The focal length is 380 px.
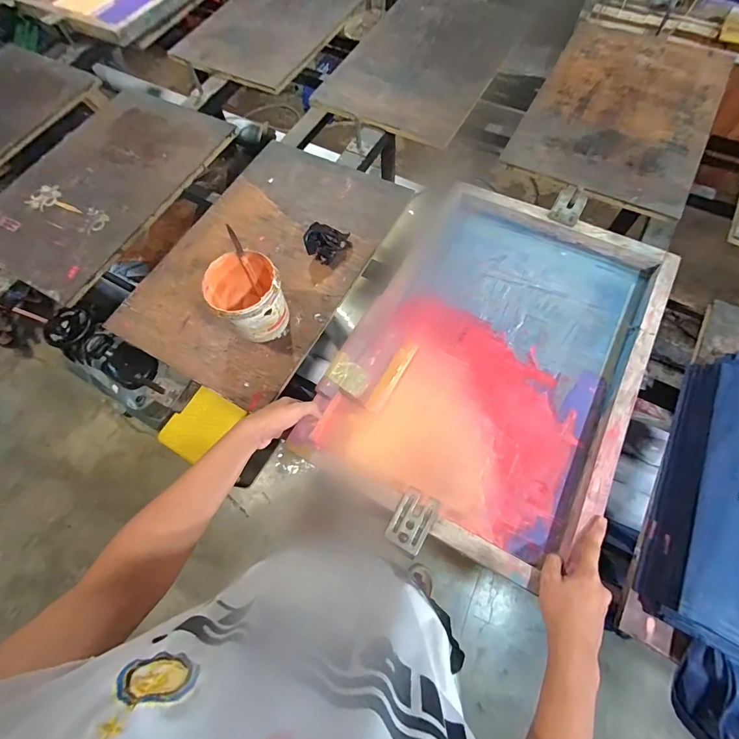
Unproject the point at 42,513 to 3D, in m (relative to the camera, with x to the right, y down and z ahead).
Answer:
(-1.387, 0.610, 1.598)

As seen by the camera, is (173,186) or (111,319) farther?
(173,186)

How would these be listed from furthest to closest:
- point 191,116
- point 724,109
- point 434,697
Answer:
point 724,109 → point 191,116 → point 434,697

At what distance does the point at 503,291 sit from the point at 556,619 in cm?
53.5

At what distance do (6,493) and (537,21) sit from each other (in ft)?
10.17

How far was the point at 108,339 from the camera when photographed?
5.016 ft

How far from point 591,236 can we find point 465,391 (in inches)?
16.44

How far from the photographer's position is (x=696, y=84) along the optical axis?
94.0cm

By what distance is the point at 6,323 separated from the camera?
1.75m

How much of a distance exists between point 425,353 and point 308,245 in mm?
327

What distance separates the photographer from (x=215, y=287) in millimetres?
673

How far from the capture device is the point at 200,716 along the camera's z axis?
21.0cm

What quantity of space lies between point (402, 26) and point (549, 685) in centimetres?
154.9

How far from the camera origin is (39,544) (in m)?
1.59

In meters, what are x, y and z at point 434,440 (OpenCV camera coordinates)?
(0.108, 0.118, 0.626)

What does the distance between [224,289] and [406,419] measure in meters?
0.41

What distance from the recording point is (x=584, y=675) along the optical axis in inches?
16.22

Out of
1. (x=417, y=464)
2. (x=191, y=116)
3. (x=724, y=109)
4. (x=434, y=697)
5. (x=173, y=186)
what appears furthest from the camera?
(x=724, y=109)

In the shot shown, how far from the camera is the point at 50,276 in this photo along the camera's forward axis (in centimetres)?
83.2

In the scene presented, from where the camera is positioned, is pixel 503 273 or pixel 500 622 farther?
pixel 500 622

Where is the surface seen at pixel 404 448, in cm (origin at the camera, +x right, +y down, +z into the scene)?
(5.8, 13.1, 62.8)

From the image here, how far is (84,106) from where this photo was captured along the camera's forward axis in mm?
1098
